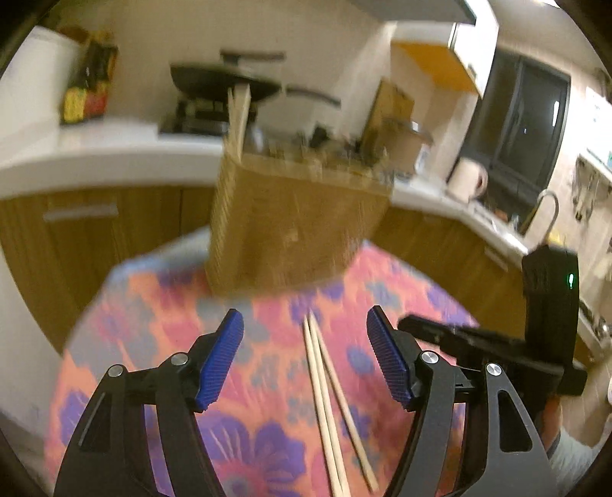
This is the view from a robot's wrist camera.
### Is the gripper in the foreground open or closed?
The gripper is open.

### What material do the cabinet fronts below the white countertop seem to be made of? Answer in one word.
Wood

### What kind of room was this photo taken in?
It was taken in a kitchen.

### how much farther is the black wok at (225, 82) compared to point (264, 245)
Approximately 17.8 centimeters

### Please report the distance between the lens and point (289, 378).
Approximately 18.4 centimeters

